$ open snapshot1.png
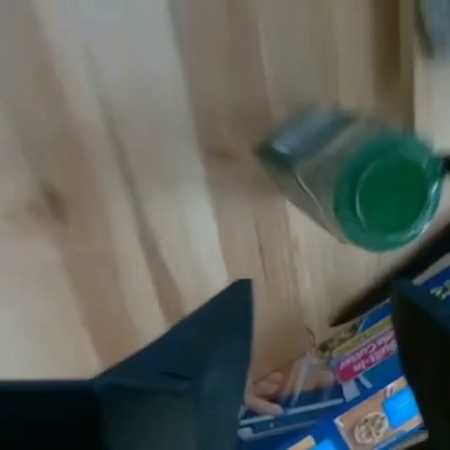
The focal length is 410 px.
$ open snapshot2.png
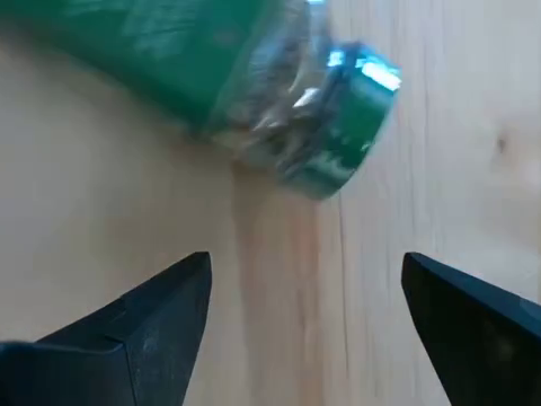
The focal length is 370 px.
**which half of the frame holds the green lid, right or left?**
right

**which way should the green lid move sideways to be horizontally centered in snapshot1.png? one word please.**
left

